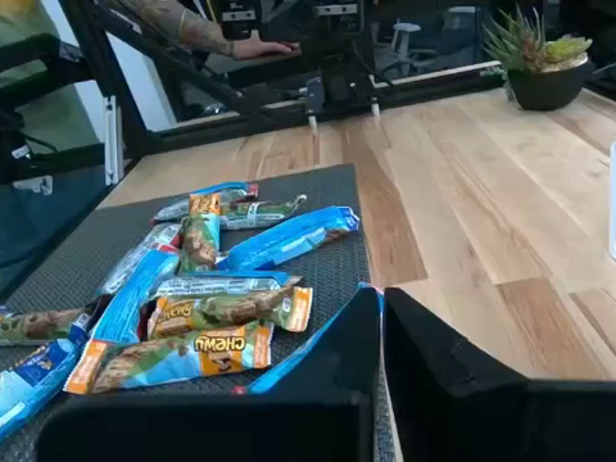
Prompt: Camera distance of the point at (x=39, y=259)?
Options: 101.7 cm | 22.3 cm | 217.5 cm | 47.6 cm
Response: 47.6 cm

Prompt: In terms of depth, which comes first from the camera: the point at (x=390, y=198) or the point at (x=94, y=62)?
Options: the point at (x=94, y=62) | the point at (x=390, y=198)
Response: the point at (x=390, y=198)

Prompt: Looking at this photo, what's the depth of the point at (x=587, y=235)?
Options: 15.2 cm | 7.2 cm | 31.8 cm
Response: 31.8 cm

